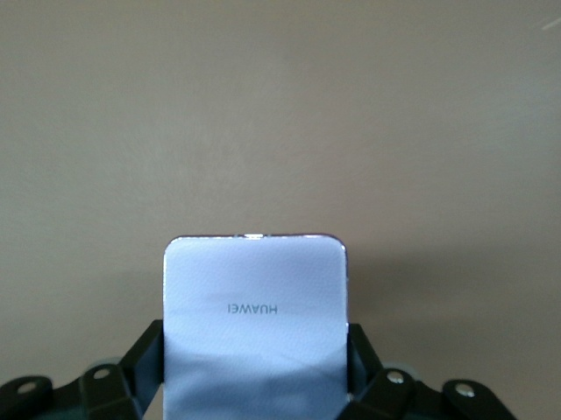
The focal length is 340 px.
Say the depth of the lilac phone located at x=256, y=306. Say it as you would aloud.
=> Fourteen centimetres.
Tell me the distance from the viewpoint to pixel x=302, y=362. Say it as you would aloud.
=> Thirteen centimetres.
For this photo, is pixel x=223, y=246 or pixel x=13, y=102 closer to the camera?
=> Pixel x=223, y=246.
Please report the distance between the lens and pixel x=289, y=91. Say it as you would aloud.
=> Twenty-three centimetres.
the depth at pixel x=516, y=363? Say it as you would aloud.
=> Twenty-three centimetres.
